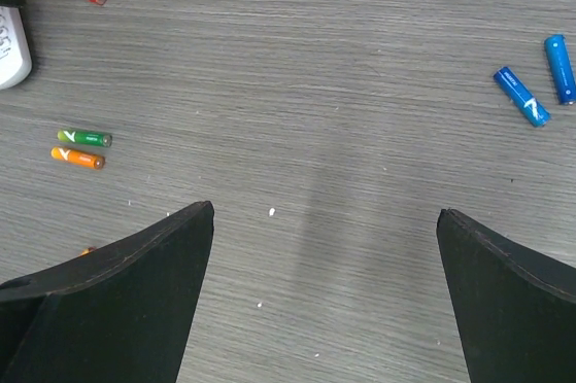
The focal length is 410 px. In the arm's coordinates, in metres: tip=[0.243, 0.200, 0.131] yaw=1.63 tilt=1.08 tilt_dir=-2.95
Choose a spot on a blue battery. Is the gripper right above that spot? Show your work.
Blue battery: at (507, 79)
Where the gripper would land: (371, 226)
Offset right in the image ≈ 0.086 m
Offset up in the image ≈ 0.088 m
Image right, in the arm's axes = (cos(yaw), sin(yaw)) = (cos(1.63), sin(1.63)) = (-0.059, 0.998)
Image up, in the arm's axes = (-sin(yaw), cos(yaw)) = (-0.998, -0.059)
Move = offset right * image right + offset up * image up = 0.086 * (-0.059, 0.998) + 0.088 * (-0.998, -0.059) = (-0.093, 0.081) m
Goal = tip + move = (0.243, 0.200) + (-0.093, 0.081) = (0.150, 0.281) m
Length of the move = sqrt((-0.093)^2 + 0.081^2) = 0.123 m
Lined up (within 0.02 m)? 0.123 >= 0.02, so no
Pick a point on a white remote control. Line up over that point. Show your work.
White remote control: at (14, 53)
Where the gripper would land: (371, 226)
Offset right in the image ≈ -0.279 m
Offset up in the image ≈ 0.138 m
Image right, in the arm's axes = (cos(yaw), sin(yaw)) = (cos(1.63), sin(1.63)) = (-0.059, 0.998)
Image up, in the arm's axes = (-sin(yaw), cos(yaw)) = (-0.998, -0.059)
Move = offset right * image right + offset up * image up = -0.279 * (-0.059, 0.998) + 0.138 * (-0.998, -0.059) = (-0.121, -0.287) m
Goal = tip + move = (0.243, 0.200) + (-0.121, -0.287) = (0.122, -0.087) m
Length of the move = sqrt((-0.121)^2 + (-0.287)^2) = 0.311 m
Lined up already (within 0.02 m)? 0.311 >= 0.02, so no
